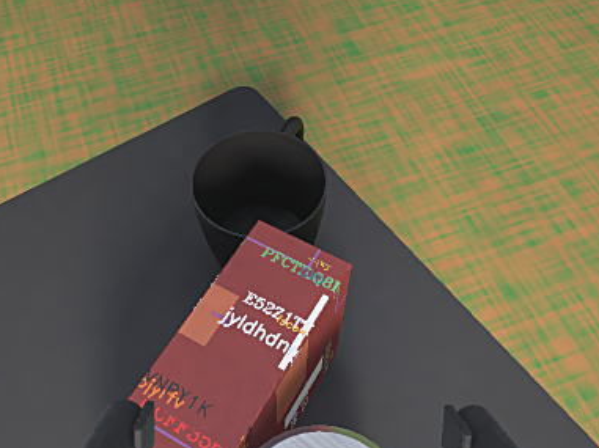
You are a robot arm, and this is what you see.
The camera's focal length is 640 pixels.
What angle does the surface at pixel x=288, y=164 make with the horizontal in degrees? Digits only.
85
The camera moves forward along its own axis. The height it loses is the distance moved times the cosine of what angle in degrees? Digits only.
35
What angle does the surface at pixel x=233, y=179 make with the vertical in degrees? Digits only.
7
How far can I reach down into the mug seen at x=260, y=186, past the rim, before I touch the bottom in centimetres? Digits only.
6.7
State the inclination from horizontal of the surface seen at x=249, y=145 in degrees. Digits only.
87
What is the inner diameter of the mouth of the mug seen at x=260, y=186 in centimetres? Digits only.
7.9
